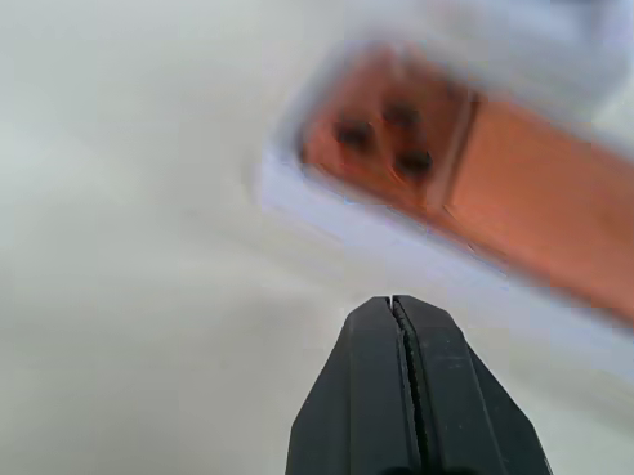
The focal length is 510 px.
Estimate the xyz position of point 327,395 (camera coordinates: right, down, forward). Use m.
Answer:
(0.001, 0.021, 0.067)

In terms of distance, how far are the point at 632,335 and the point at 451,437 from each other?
0.077 meters

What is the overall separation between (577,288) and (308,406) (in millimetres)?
76

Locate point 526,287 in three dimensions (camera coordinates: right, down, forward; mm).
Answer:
(48, 12, 113)

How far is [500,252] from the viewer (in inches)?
4.46

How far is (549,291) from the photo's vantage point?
11.2 cm

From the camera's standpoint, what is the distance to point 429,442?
57 mm

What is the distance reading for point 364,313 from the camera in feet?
0.275

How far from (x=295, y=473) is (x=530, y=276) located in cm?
7.8

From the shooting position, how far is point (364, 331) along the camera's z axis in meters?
0.076

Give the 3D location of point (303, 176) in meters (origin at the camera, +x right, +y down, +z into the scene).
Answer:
(-0.003, -0.014, 0.119)

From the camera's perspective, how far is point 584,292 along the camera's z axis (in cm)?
11.1

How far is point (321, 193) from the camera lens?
0.119m

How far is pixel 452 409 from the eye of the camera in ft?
0.199

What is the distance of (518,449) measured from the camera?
0.189 ft
